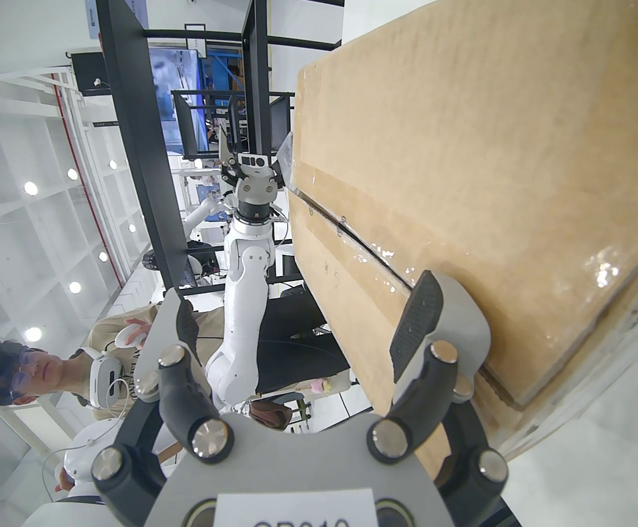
The cardboard at pixel (x=474, y=150) and the surface at (x=194, y=392): distance, in m? Round it.
Answer: Approximately 0.13 metres.
The surface at (x=419, y=28) and the surface at (x=457, y=463): distance, in m? Round it.
Answer: Approximately 0.17 metres.
The surface at (x=389, y=59) and the surface at (x=478, y=310): distance, in m? Round it.
Answer: Approximately 0.13 metres.
The surface at (x=368, y=281) and the surface at (x=329, y=160): distance, in m? Round it.
Answer: Approximately 0.11 metres.
Given the surface at (x=419, y=28) and the surface at (x=194, y=392), return the one closer to the camera.
Answer: The surface at (x=194, y=392).
Tell me which of the cardboard at pixel (x=474, y=150) and the surface at (x=329, y=160) is more distant from the lens.
Answer: The surface at (x=329, y=160).
